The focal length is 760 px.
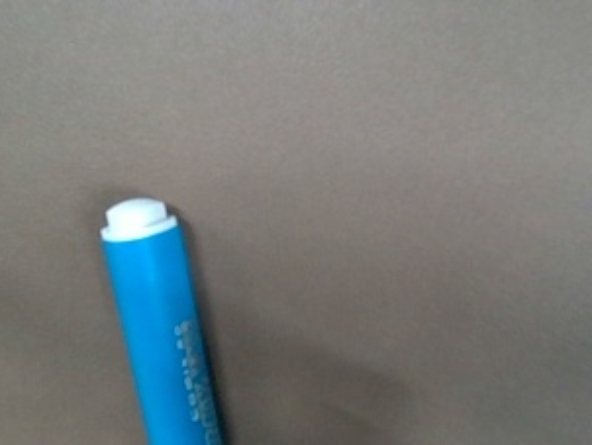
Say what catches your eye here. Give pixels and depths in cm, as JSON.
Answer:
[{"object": "blue marker", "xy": [183, 414], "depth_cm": 14.9}]

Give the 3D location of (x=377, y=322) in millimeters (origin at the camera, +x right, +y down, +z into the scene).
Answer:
(17, 21, 155)

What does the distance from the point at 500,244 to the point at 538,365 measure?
0.03 meters

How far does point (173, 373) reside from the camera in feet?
0.48

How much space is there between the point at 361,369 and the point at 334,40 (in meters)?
0.07

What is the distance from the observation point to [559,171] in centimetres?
14.7

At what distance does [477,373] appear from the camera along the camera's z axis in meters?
0.16

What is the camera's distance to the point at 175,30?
5.74 inches

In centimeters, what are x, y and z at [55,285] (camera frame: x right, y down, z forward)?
(-5.0, 1.3, 15.8)

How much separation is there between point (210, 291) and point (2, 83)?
5.8 centimetres

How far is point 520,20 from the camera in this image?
0.465 ft

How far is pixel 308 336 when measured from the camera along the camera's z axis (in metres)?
0.16

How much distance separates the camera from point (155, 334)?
145 mm

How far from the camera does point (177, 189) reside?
5.98 inches

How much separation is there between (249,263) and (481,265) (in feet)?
0.15
